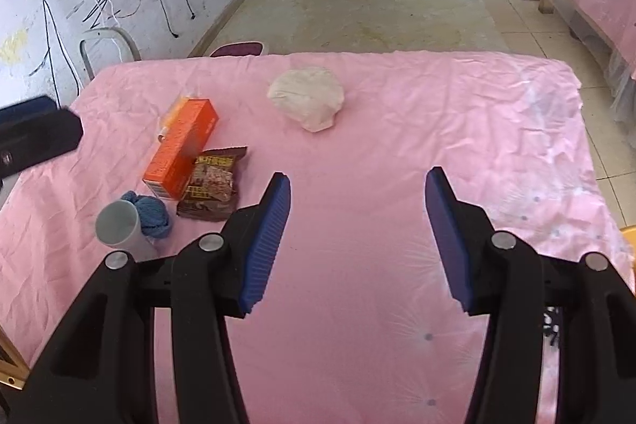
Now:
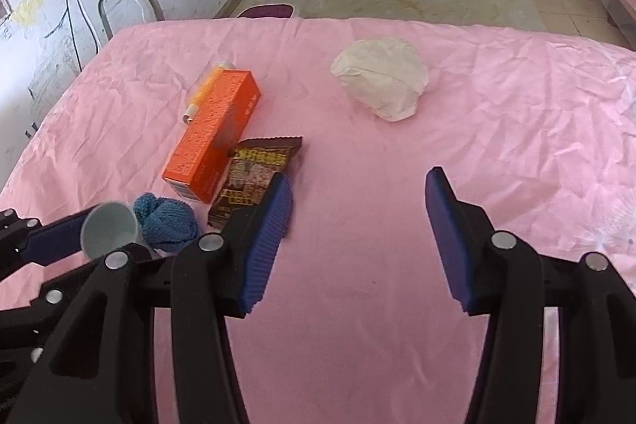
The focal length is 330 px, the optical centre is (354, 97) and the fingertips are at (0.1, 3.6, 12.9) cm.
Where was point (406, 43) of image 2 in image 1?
[325, 70]
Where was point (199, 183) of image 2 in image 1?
[170, 183]
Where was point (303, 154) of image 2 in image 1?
[248, 159]
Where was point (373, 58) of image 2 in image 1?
[296, 83]
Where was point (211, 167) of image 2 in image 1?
[180, 171]
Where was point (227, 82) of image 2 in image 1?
[190, 108]
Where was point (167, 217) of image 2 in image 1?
[144, 207]
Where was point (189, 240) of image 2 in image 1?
[164, 228]
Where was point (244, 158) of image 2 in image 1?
[202, 162]
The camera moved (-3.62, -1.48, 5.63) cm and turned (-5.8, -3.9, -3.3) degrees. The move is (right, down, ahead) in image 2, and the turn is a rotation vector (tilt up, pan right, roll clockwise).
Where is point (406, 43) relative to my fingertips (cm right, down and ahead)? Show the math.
In image 1: (325, 70)
Lens distortion: small
Without the rotation = (325, 70) rotated by (5.8, 3.9, 3.3) degrees = (350, 35)
Parallax in x = 350 - 406 = -56 px
Pixels from centre = 350 - 354 = -4 px
Depth = (focal length * move right - pixels from centre * move ahead) / parallax = (330 * (-3.62) - (-4) * 5.63) / (-56) = (-1194.6 - (-22.52)) / (-56) = -1172.08 / (-56) = 20.9 cm
Right of the camera = (x - centre x) * depth / focal length = (406 - 354) * 20.9 / 330 = 3.3 cm
Down from the camera = (y - centre y) * depth / focal length = (43 - 97) * 20.9 / 330 = -3.4 cm
Offset = (right, down, depth) - fingertips = (3.3, -3.4, 20.9) - (0.1, 3.6, 12.9) = (3.2, -7.0, 8.0) cm
Between the fingers? no
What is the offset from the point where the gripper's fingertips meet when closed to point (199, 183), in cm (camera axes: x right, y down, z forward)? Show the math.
In image 1: (170, 183)
Lens distortion: too large to triangulate
Estimated depth: about 16.4 cm
Right of the camera: about -8.6 cm
Down from the camera: about 4.8 cm
Offset = (right, down, depth) - fingertips = (-8.6, 4.8, 16.4) - (0.1, 3.6, 12.9) = (-8.7, 1.2, 3.5) cm
Between the fingers? no
